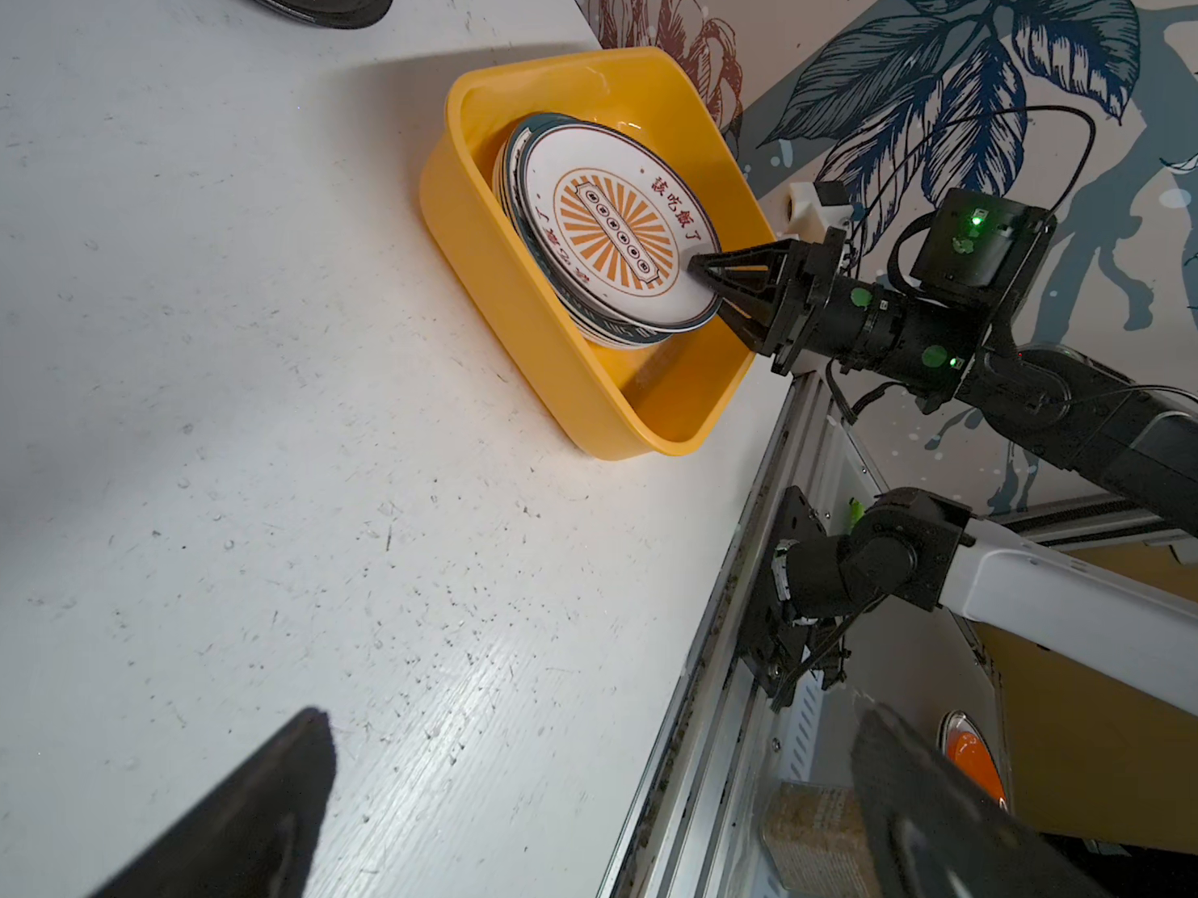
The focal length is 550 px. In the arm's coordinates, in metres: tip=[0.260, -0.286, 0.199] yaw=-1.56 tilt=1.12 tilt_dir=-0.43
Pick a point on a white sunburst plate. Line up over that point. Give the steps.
White sunburst plate: pixel (620, 220)
Going straight down, the gripper lands at: (276, 733)
Offset right in the picture ≈ 0.154 m
Offset up in the picture ≈ 0.328 m
Picture right, in the arm's axes = (cos(yaw), sin(yaw)) = (cos(-1.56), sin(-1.56)) = (0.011, -1.000)
Picture up, in the arm's axes = (-sin(yaw), cos(yaw)) = (1.000, 0.011)
Move = offset right × picture right + offset up × picture up = 0.154 × (0.011, -1.000) + 0.328 × (1.000, 0.011) = (0.330, -0.150) m
New position = tip + move = (0.260, -0.286) + (0.330, -0.150) = (0.590, -0.436) m
Length of the move = √(0.330² + (-0.150)²) = 0.362 m
Lined up before moving (within 0.02 m)? 0.362 ≥ 0.02, so no
